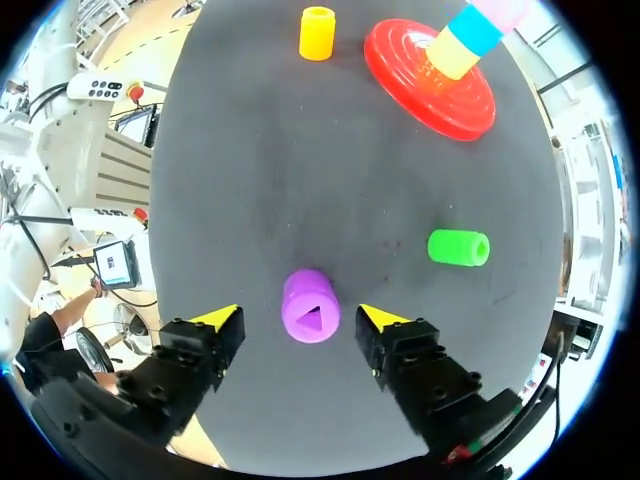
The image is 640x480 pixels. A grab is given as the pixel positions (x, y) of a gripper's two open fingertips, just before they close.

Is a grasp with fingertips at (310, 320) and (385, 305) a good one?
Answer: No

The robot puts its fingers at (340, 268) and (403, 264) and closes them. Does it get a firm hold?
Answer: No

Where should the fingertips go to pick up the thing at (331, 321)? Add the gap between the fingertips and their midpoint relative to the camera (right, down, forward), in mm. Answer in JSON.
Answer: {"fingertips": [[269, 304], [349, 295]], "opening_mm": 53, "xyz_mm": [1, 43, 132]}

